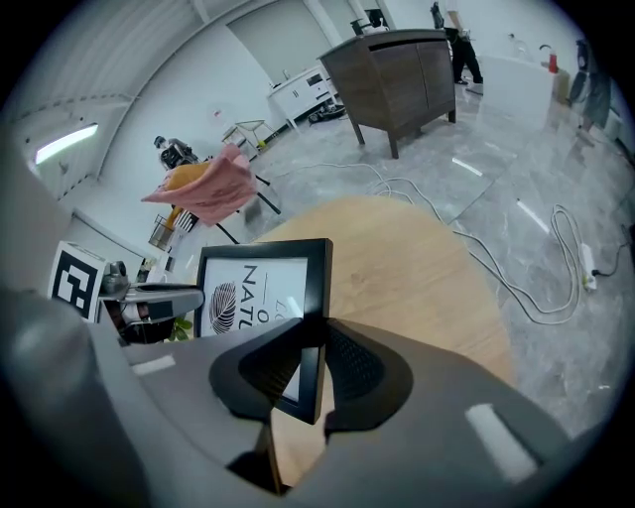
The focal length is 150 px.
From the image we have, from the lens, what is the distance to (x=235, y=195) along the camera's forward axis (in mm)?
1000

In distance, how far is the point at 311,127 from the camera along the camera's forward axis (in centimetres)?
192.7

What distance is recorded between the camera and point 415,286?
0.166 meters

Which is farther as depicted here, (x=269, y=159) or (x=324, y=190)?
(x=269, y=159)

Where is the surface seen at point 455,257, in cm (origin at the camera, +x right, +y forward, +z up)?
(17.7, 15.2, -1.1)

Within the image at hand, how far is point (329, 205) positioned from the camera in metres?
0.292

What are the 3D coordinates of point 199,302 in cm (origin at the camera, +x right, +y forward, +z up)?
(-15.7, 16.4, -7.1)

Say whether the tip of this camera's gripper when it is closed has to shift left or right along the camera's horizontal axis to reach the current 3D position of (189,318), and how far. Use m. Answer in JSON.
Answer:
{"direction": "left", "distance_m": 0.273}

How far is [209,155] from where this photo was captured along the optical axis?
2.382 meters

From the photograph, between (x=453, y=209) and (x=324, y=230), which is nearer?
(x=324, y=230)

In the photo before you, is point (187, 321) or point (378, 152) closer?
point (187, 321)

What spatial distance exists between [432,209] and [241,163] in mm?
1358

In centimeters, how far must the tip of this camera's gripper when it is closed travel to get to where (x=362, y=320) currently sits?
10.4

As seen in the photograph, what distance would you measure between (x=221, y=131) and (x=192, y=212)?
7.935 feet

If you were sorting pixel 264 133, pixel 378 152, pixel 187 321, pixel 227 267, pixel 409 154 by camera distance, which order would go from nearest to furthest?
pixel 227 267 → pixel 187 321 → pixel 409 154 → pixel 378 152 → pixel 264 133

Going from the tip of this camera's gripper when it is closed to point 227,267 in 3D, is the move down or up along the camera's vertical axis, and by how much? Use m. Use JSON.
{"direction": "up", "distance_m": 0.030}

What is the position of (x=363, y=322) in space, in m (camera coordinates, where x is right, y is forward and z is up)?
(0.059, 0.177, -0.095)

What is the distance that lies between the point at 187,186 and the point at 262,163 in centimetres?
165.4

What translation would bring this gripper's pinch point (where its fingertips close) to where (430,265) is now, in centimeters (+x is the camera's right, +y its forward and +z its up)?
(15.1, 6.0, 3.2)

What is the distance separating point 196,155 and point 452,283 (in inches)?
154.09

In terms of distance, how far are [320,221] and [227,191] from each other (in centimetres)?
98.8

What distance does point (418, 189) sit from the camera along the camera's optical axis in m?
0.700

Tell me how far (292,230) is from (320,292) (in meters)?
0.227

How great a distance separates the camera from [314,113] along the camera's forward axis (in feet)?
6.033

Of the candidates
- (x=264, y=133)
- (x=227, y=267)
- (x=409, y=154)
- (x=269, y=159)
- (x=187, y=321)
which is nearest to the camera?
(x=227, y=267)

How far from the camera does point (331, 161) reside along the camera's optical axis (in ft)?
3.899

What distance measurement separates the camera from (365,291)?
0.635 feet
